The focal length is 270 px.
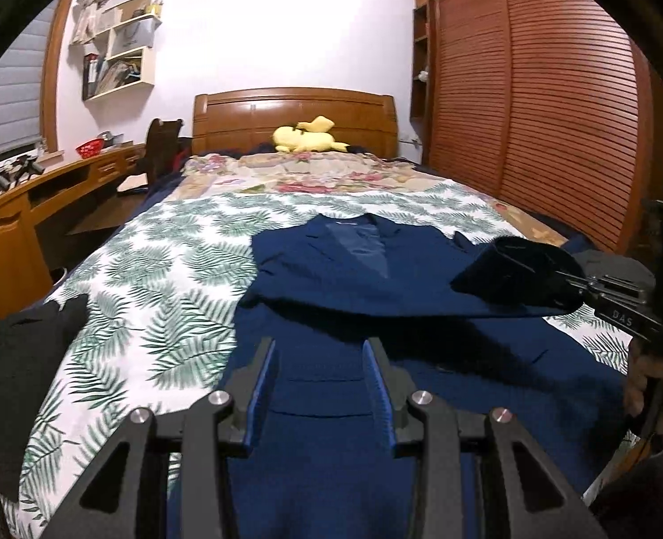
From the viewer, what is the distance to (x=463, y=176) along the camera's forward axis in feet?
4.464

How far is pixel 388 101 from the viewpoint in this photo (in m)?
1.807

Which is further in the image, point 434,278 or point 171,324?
point 434,278

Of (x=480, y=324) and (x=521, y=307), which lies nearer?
(x=521, y=307)

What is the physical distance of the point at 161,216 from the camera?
2.426 ft

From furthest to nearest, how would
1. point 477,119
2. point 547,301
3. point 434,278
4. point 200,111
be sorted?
1. point 200,111
2. point 477,119
3. point 434,278
4. point 547,301

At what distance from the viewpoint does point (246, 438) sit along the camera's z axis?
0.060m

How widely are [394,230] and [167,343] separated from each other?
51.6 centimetres

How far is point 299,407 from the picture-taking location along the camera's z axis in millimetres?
226

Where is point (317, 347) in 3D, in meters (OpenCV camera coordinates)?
(-0.015, 0.090, 0.305)

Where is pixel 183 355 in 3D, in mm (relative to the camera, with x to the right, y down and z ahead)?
(-177, 102, 280)

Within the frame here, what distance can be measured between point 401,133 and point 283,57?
1112mm

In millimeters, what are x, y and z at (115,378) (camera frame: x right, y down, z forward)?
(-250, 126, 225)

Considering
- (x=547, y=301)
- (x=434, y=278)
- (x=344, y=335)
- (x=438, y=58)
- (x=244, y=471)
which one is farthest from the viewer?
(x=438, y=58)

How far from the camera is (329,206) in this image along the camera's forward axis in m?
0.806

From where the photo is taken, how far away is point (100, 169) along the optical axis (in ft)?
3.434

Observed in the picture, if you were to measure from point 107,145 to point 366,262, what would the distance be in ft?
7.106

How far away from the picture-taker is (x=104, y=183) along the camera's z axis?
1.099m

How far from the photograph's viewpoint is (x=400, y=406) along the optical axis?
0.232 feet

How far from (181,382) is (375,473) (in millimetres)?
217

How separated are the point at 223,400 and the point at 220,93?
208.5 centimetres

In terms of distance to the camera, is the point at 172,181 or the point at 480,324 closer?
the point at 480,324

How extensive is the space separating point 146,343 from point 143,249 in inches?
13.23
